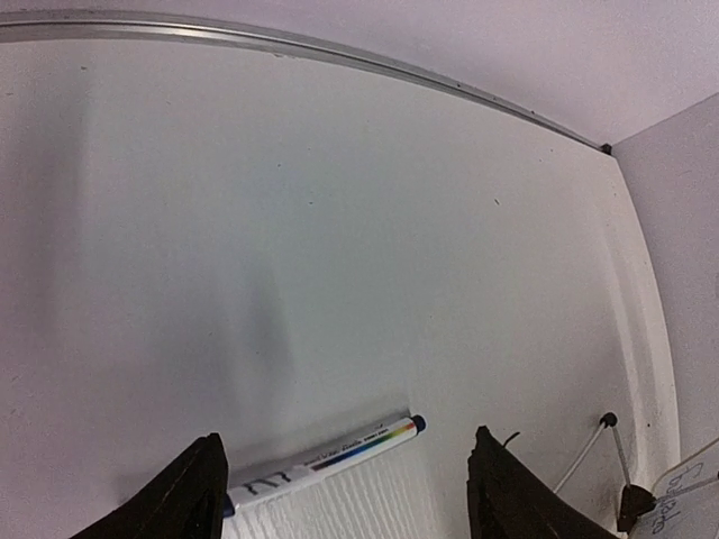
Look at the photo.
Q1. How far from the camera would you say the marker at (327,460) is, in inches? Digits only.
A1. 6.3

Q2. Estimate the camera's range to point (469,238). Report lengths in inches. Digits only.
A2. 10.1

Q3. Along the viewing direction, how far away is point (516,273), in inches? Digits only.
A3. 10.8

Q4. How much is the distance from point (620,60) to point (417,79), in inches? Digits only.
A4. 10.0

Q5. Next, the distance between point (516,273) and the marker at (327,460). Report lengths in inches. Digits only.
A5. 7.8

